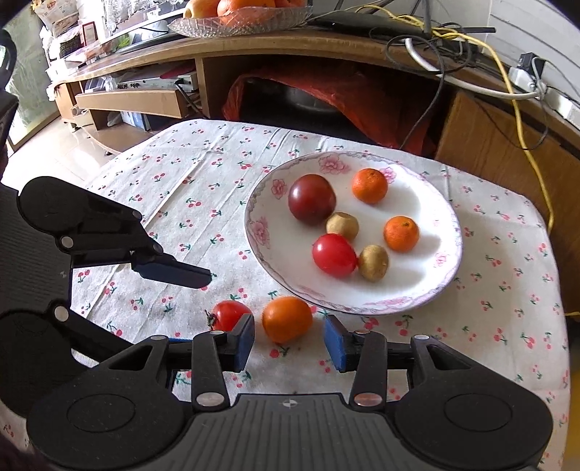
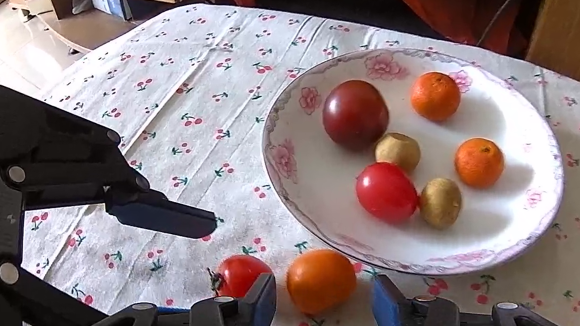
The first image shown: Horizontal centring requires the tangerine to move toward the left.
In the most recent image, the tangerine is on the right.
